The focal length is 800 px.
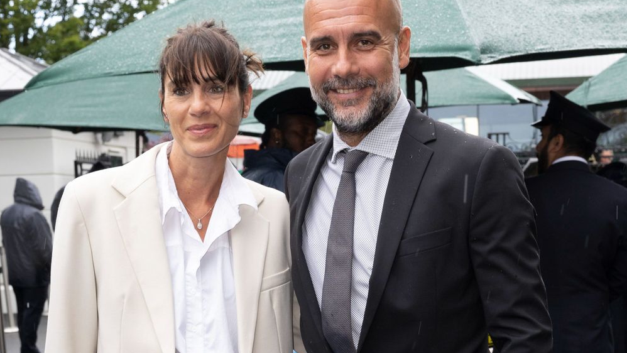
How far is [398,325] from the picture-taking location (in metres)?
2.27

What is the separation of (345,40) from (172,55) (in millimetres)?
566

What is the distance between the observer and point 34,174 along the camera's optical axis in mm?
13014

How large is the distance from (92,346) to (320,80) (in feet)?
3.56

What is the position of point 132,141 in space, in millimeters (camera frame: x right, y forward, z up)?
(-3795, 16554, 730)

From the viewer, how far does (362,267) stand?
2337 millimetres

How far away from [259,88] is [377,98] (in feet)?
59.1

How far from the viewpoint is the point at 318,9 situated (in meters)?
2.44

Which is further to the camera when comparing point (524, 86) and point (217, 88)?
point (524, 86)

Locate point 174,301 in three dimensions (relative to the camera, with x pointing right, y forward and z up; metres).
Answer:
(-0.43, 2.47, -0.39)

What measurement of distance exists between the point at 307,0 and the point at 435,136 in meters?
0.58

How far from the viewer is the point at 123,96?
7250mm

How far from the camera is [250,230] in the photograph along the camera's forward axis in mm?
2649

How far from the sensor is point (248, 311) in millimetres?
2529

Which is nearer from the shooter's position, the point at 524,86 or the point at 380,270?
the point at 380,270

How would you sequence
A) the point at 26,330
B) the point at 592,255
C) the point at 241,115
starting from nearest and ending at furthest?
the point at 241,115 → the point at 592,255 → the point at 26,330

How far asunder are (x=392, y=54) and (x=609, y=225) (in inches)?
99.4

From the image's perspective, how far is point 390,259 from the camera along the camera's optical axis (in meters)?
2.24

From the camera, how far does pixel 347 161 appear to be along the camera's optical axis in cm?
246

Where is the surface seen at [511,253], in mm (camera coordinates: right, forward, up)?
(541, 2189, -210)

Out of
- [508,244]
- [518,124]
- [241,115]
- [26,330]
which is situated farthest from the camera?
[518,124]

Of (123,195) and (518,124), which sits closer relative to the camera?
(123,195)

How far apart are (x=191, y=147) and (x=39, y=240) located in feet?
24.4
